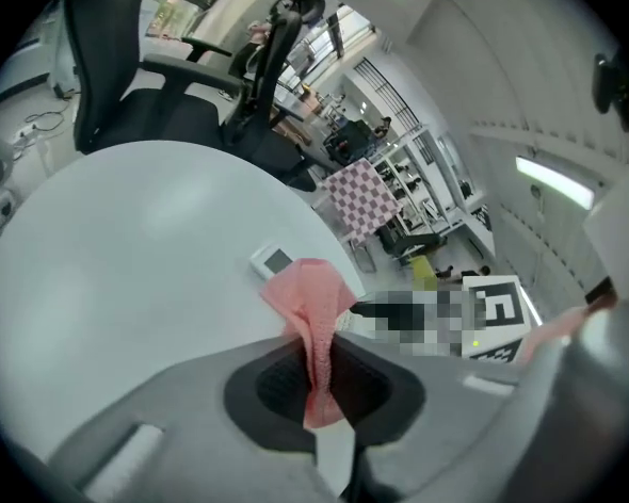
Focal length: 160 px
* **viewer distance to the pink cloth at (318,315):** 0.09 m
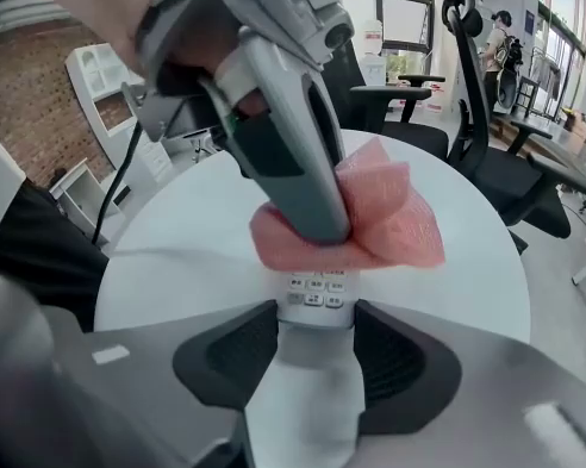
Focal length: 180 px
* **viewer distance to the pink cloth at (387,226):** 0.09 m
